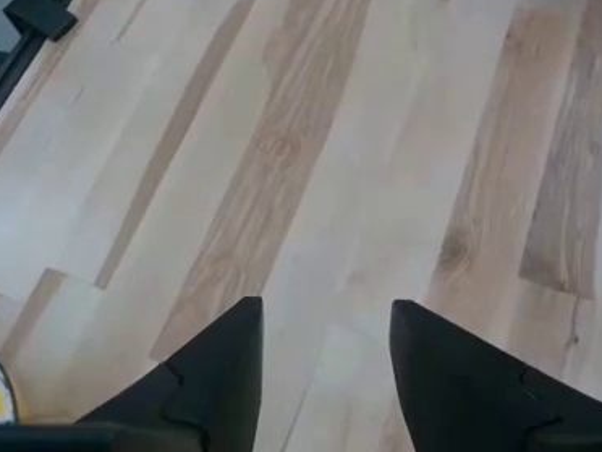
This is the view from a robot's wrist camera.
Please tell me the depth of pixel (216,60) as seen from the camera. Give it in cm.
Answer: 36.7
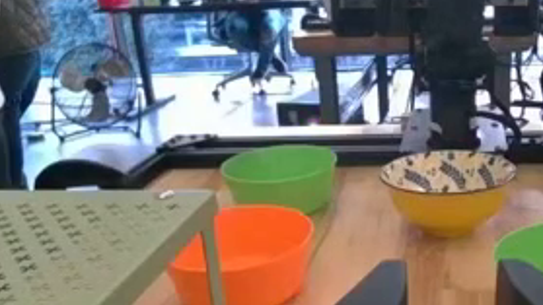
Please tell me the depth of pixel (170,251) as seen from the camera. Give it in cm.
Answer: 29.1
